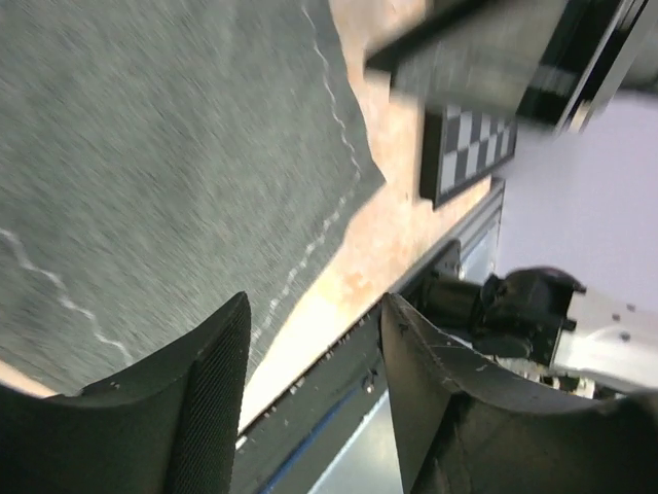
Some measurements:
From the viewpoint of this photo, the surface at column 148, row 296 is 21cm away.
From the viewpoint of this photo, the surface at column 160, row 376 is 8cm away.
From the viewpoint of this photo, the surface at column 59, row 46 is 16cm away.
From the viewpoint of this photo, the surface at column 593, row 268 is 71cm away.
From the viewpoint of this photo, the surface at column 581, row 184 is 67cm away.
